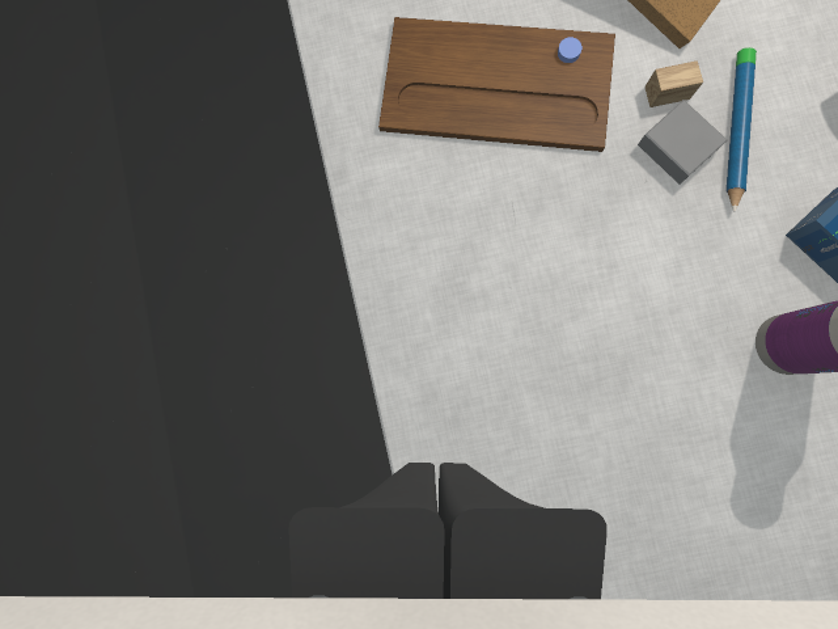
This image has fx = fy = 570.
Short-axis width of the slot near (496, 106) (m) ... 0.031
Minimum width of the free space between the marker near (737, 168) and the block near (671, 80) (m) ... 0.032
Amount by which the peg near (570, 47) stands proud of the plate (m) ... 0.007
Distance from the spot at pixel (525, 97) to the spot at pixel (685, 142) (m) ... 0.133
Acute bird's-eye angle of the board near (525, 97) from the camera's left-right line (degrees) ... 7
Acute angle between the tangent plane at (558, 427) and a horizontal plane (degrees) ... 0
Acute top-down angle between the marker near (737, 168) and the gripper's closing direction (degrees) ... 82
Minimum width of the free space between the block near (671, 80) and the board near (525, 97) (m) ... 0.030
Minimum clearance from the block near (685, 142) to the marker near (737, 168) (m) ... 0.008
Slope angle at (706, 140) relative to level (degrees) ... 0
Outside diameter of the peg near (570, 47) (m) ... 0.019
